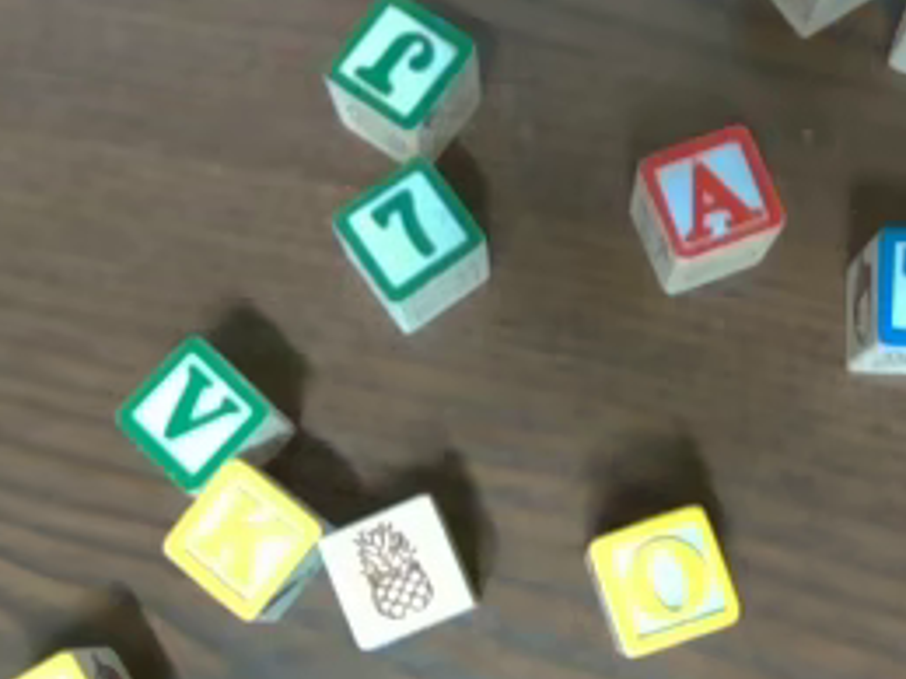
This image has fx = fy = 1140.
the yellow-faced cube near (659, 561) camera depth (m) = 0.276
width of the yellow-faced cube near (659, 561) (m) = 0.031
